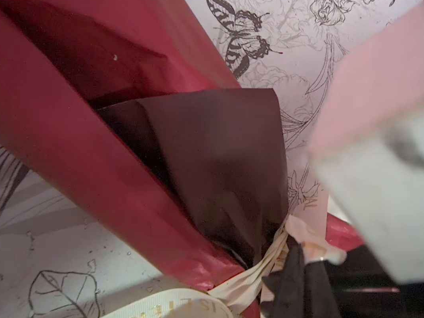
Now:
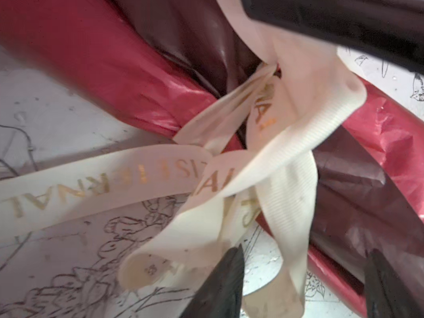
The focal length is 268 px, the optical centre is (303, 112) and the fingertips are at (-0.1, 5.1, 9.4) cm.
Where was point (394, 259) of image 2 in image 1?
out of view
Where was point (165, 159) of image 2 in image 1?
[191, 298]
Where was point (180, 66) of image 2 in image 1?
[222, 247]
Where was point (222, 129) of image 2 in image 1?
[246, 295]
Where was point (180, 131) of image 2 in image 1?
[213, 290]
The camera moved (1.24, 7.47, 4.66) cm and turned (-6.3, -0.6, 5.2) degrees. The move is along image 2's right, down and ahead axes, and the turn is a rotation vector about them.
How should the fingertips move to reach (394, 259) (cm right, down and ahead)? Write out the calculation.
In image 1: out of view, so can't triangulate
Depth by eye ~ 10.7 cm
Right of the camera ~ 3.7 cm
Down from the camera ~ 5.5 cm
Offset = (right, down, depth) - fingertips = (3.7, 5.5, 10.7) - (-0.1, 5.1, 9.4) = (3.8, 0.4, 1.3) cm
If I closed now, would that point be between the fingertips? maybe
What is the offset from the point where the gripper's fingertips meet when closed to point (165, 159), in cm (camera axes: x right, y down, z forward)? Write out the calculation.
In image 1: (191, 298)
Lens distortion: small, but non-square pixels can throw off triangulation
Depth by eye ~ 13.2 cm
Right of the camera ~ -6.8 cm
Down from the camera ~ 2.1 cm
Offset = (right, down, depth) - fingertips = (-6.8, 2.1, 13.2) - (-0.1, 5.1, 9.4) = (-6.7, -3.0, 3.8) cm
If I closed now, would that point be between the fingertips? no
